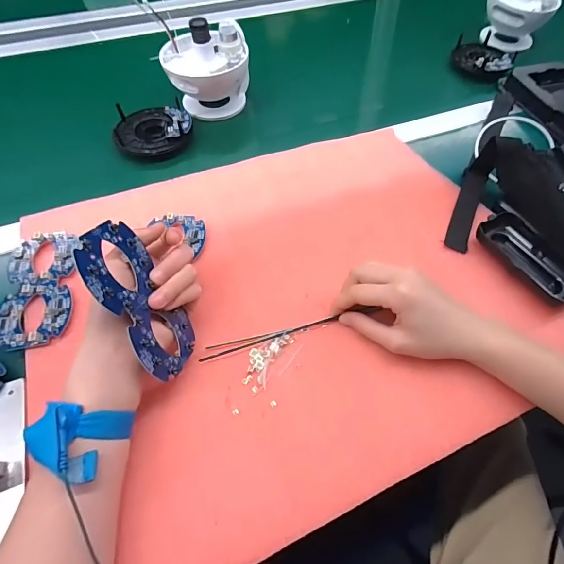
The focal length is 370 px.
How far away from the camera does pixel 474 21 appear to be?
0.816 meters

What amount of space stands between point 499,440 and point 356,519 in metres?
0.289

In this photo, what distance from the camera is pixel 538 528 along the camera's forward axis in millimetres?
466

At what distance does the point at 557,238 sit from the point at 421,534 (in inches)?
19.76

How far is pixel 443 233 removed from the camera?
0.407 meters

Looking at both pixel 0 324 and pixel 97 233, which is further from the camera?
pixel 0 324

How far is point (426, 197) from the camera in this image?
0.434 metres

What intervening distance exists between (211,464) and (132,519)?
61 mm

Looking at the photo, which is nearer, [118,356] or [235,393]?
[118,356]

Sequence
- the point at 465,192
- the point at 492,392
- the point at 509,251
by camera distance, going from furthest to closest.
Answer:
the point at 465,192 > the point at 509,251 > the point at 492,392

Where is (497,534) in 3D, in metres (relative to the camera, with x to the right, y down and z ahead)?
(0.269, 0.313, 0.458)

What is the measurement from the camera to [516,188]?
399 mm

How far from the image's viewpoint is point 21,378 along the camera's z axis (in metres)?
0.339

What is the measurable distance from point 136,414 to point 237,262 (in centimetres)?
16.9

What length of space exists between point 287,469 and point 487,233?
324 millimetres

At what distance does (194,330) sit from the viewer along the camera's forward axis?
0.348 meters

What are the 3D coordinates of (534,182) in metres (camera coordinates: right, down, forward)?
(0.272, -0.108, 0.379)

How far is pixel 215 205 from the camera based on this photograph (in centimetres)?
43.2

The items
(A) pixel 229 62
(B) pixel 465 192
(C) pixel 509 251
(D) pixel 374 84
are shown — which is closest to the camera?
(C) pixel 509 251

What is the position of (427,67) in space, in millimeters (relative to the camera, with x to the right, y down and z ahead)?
(386, -570, 934)

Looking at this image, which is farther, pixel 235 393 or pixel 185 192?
pixel 185 192

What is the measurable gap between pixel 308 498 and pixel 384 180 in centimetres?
34.6

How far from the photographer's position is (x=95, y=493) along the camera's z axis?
0.254 metres
